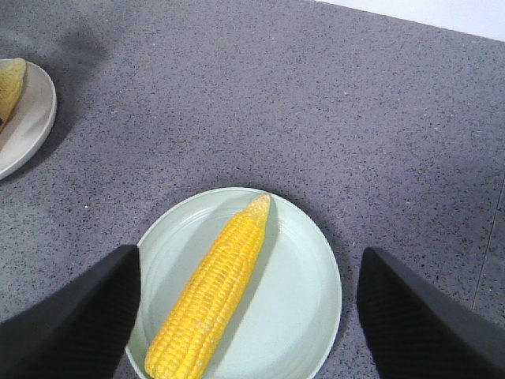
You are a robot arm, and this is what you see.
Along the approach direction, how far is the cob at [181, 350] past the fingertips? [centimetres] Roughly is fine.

13 cm.

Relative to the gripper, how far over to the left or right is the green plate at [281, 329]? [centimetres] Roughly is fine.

Right 3 cm.

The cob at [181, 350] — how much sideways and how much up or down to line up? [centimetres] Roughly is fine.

Left 5 cm; down 16 cm.

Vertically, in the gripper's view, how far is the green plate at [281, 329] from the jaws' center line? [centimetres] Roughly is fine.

Down 18 cm.

